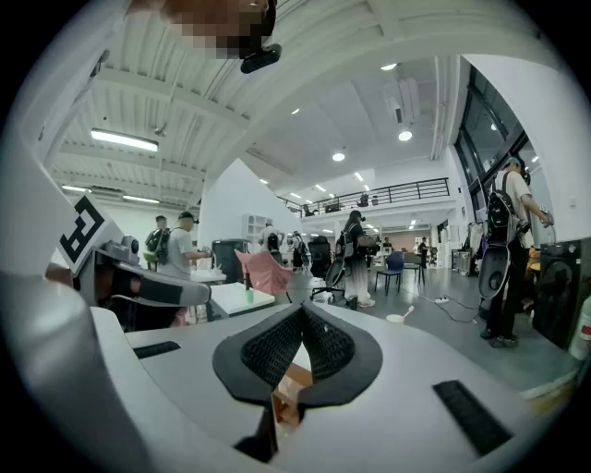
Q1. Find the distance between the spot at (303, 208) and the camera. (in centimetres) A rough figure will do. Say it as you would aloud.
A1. Eight hundred thirty-seven centimetres

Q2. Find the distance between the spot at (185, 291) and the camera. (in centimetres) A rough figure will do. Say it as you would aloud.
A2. Eleven centimetres

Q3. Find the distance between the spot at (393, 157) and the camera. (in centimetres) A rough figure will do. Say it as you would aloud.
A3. Five hundred twenty-two centimetres

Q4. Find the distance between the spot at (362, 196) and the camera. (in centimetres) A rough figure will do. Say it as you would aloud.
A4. Six hundred fifty-nine centimetres

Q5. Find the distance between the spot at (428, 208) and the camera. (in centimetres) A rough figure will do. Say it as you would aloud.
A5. Four hundred forty-four centimetres

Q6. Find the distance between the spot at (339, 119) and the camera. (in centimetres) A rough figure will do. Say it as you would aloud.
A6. Four hundred forty-two centimetres

